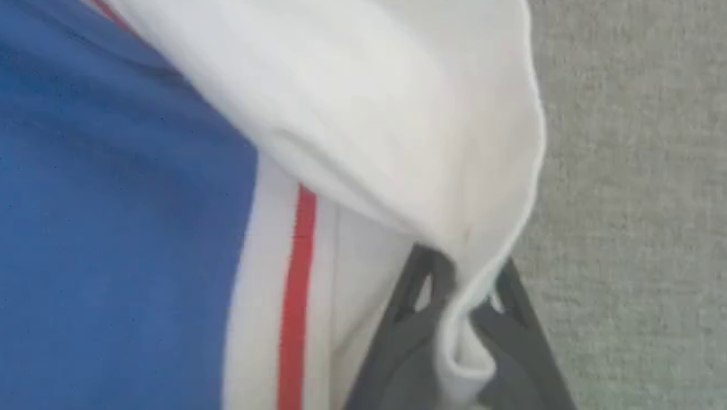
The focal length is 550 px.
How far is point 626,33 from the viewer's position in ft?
0.35

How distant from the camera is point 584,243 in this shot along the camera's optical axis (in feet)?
0.33

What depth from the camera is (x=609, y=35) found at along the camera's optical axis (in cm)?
10.7

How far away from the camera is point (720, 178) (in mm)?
99

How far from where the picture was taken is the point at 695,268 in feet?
0.32

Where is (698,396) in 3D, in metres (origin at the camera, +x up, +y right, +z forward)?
(-0.036, 0.063, 0.096)

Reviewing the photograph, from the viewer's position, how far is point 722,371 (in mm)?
96

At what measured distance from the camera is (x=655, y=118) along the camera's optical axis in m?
0.10

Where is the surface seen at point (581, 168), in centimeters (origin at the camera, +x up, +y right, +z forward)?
(0.7, 4.4, 10.4)

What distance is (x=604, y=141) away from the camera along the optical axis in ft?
0.34

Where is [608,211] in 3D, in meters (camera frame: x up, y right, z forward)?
(-0.001, 0.048, 0.101)

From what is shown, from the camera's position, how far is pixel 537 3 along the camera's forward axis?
111 millimetres
